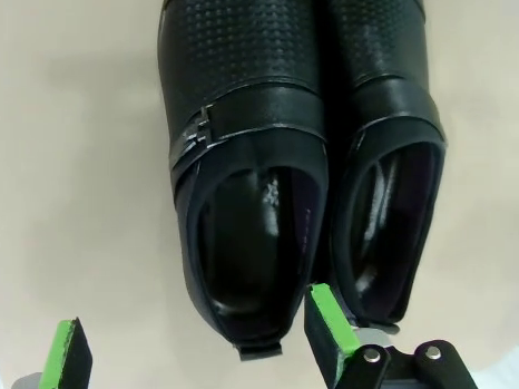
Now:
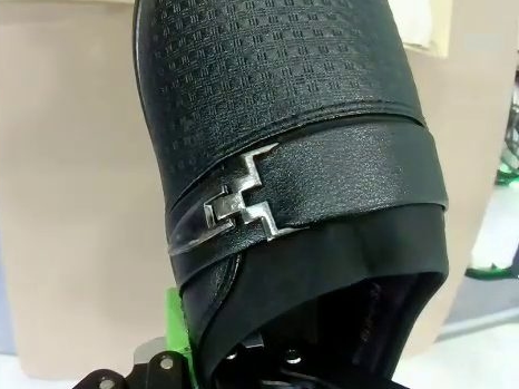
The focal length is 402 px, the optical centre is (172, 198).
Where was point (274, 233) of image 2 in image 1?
moved
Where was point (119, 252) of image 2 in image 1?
[129, 226]
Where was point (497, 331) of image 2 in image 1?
out of view
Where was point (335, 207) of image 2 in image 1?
moved
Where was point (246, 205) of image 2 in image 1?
moved
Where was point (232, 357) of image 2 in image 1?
on the gripper
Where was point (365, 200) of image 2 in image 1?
moved
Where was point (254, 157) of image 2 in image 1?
moved
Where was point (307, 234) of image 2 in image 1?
on the gripper
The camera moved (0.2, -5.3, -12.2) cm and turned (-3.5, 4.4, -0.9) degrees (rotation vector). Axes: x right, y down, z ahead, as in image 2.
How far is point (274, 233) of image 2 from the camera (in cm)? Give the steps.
Match in image 1: it moved, so can't triangulate
Depth ~ 9.0 cm
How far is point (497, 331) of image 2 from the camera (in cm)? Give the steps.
Match in image 1: out of view, so can't triangulate
Depth ~ 162.5 cm
